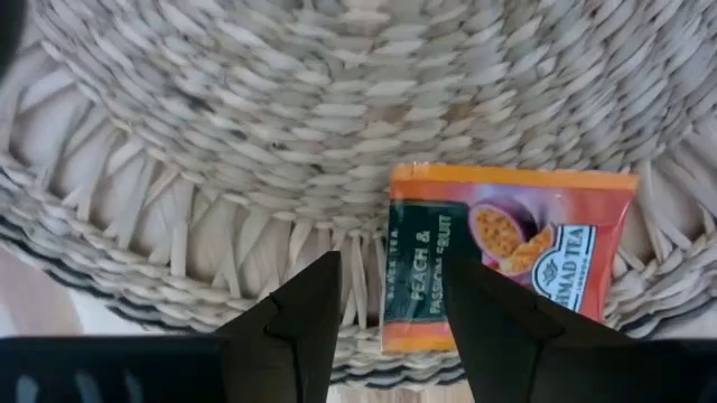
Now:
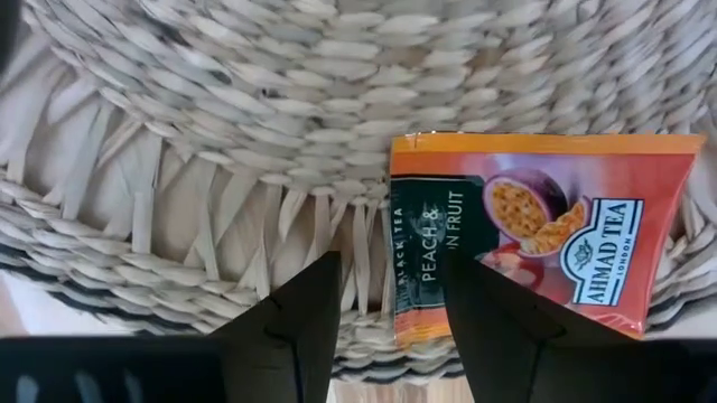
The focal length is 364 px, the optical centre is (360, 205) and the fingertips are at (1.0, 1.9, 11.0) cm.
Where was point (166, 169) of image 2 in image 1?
[197, 209]
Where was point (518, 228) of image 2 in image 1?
[497, 249]
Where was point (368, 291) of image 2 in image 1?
[366, 308]
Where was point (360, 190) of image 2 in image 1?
[356, 224]
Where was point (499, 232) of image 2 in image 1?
[481, 252]
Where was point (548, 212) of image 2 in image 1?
[522, 234]
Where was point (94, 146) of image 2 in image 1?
[141, 191]
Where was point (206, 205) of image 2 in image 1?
[229, 237]
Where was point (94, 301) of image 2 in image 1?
[142, 315]
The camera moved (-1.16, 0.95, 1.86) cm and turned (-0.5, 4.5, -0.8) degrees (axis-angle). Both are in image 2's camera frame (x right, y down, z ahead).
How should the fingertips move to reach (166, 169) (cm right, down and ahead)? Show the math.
Match in image 1: (197, 209)
Lens distortion: small
With the camera's turn undone = (197, 209) rotated by (0.5, -4.5, 0.8) degrees = (161, 203)
Shift in y = 203 - 169 = 34 px
Pixels from centre = 203 - 205 = -2 px
Depth = (focal length · move down - pixels from centre · move ahead) / shift = (364 · 0.95 - (-2) · 1.86) / 34 = (345.8 - (-3.72)) / 34 = 349.52 / 34 = 10.3 cm
Right of the camera = (x - centre x) · depth / focal length = (166 - 360) · 10.3 / 364 = -5.5 cm
Down from the camera = (y - centre y) · depth / focal length = (169 - 205) · 10.3 / 364 = -1.0 cm
Offset = (right, down, depth) - fingertips = (-5.5, -1.0, 10.3) - (1.0, 1.9, 11.0) = (-6.5, -2.9, -0.7) cm
Would the fingertips close on that exact spot? no
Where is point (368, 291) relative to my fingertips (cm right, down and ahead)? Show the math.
Match in image 1: (366, 308)
Lens distortion: small
With the camera's turn undone = (366, 308) rotated by (0.5, -4.5, 0.8) degrees = (336, 305)
Shift in x = 336 - 368 = -32 px
Pixels from centre = 336 - 360 = -24 px
Depth = (focal length · move right - pixels from centre · move ahead) / shift = (364 · (-1.16) - (-24) · 1.86) / (-32) = (-422.24 - (-44.64)) / (-32) = -377.6 / (-32) = 11.8 cm
Right of the camera = (x - centre x) · depth / focal length = (368 - 360) · 11.8 / 364 = 0.3 cm
Down from the camera = (y - centre y) · depth / focal length = (291 - 205) · 11.8 / 364 = 2.8 cm
Offset = (right, down, depth) - fingertips = (0.3, 2.8, 11.8) - (1.0, 1.9, 11.0) = (-0.7, 0.9, 0.8) cm
Would the fingertips close on that exact spot? maybe
